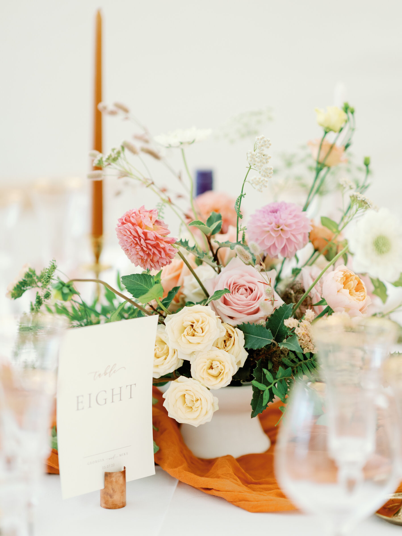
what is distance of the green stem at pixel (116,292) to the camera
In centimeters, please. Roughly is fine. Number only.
73
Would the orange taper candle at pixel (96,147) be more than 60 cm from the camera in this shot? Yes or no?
Yes.
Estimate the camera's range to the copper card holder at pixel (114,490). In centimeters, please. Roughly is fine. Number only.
69
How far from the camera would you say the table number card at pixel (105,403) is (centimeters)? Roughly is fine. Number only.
69
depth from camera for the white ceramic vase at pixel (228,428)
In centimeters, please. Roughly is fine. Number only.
80
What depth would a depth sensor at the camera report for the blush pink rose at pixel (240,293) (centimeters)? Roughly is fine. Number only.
75
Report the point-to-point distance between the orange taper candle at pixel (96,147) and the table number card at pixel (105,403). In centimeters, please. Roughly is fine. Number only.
41
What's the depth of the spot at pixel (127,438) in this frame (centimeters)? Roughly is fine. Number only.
71
